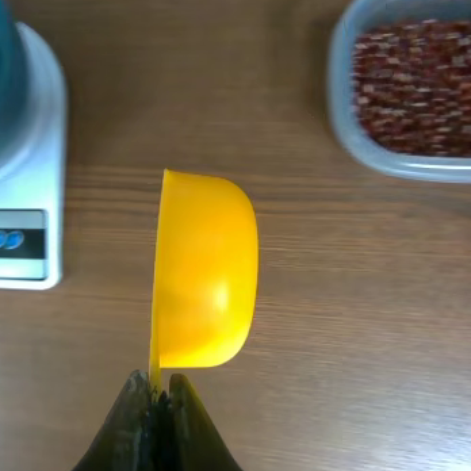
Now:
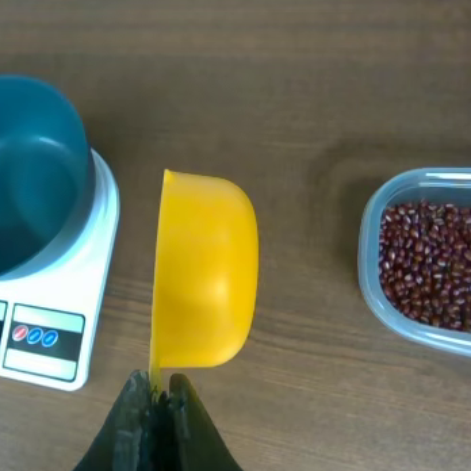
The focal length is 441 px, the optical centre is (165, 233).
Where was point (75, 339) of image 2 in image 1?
[39, 236]
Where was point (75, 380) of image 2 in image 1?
[47, 279]
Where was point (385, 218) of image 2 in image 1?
[356, 47]
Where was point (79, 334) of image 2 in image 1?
[42, 231]
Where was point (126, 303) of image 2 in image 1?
[88, 192]
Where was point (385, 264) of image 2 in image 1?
[360, 100]
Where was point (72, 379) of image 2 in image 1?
[43, 277]
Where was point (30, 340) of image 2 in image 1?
out of view
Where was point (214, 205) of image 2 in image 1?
moved
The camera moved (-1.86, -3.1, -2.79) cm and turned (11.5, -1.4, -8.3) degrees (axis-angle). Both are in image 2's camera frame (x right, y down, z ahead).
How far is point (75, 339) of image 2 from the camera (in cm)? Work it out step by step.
In image 1: (39, 236)
Lens distortion: small
Corrected for the turn = (39, 236) rotated by (-11.5, 1.4, 8.3) degrees = (43, 307)
Parallax in x = 43 − 75 = -32 px
Pixels from centre = 43 − 165 = -122 px
Depth = (focal length × move right − pixels from centre × move ahead) / parallax = (441 × (-1.86) − (-122) × (-2.79)) / (-32) = (-820.26 − 340.38) / (-32) = -1160.64 / (-32) = 36.3 cm
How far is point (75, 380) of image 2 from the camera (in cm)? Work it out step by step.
In image 1: (47, 279)
Lens distortion: small
Corrected for the turn = (47, 279) rotated by (-11.5, 1.4, 8.3) degrees = (42, 353)
Parallax in x = 42 − 75 = -33 px
Pixels from centre = 42 − 165 = -123 px
Depth = (focal length × move right − pixels from centre × move ahead) / parallax = (441 × (-1.86) − (-123) × (-2.79)) / (-33) = (-820.26 − 343.17) / (-33) = -1163.43 / (-33) = 35.3 cm
